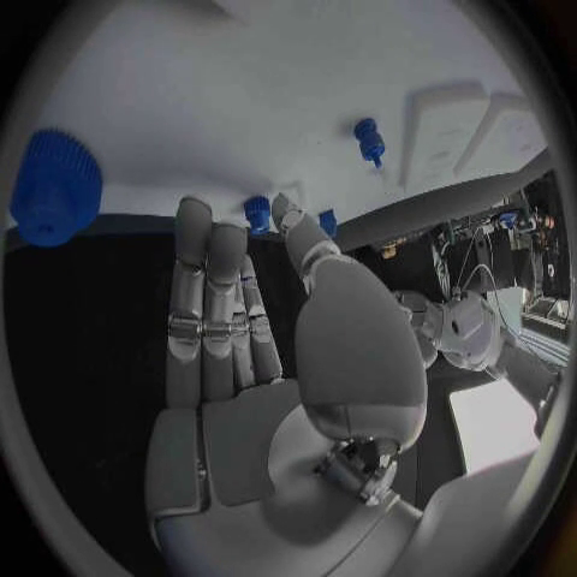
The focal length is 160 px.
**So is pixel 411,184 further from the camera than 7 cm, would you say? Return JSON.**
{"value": true}

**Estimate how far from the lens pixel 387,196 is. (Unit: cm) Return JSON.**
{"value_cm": 16.4}

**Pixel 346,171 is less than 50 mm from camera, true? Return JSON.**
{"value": false}

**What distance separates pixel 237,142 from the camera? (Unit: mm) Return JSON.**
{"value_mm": 66}

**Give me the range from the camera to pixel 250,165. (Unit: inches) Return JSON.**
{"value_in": 3.3}

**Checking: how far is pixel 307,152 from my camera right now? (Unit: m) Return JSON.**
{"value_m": 0.084}

